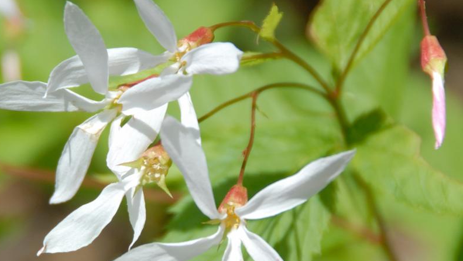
the small green leaflet seen at x=271, y=23 z distance from camera ... 0.126 metres
the flower cluster seen at x=154, y=158 z distance from camera ... 0.132 metres
the drooping petal seen at x=32, y=98 z distance from camera ... 0.129 metres
the pink flower bud seen at x=438, y=87 z distance from camera ... 0.130 metres
the white flower seen at x=227, y=227 z distance from camera ... 0.131 metres
range the small green leaflet seen at x=271, y=23 to the drooping petal seen at x=32, y=98 ... 0.032 metres
